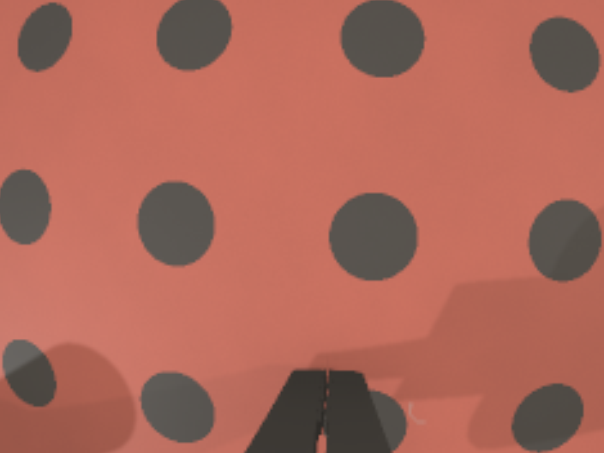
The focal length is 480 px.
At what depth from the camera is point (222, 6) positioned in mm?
110

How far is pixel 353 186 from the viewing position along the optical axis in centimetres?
10.9

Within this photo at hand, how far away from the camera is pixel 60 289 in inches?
4.68

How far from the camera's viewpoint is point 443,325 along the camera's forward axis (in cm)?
10.9

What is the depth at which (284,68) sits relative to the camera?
10.9cm

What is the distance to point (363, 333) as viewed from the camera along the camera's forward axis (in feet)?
0.363

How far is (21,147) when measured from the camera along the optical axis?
0.389 ft

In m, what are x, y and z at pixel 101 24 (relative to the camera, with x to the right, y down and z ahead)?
(-0.056, -0.052, 0.114)

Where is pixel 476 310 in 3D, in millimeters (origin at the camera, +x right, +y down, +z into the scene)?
(40, 21, 107)

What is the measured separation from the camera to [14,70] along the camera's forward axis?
0.387 feet

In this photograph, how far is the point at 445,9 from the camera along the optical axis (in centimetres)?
10.4
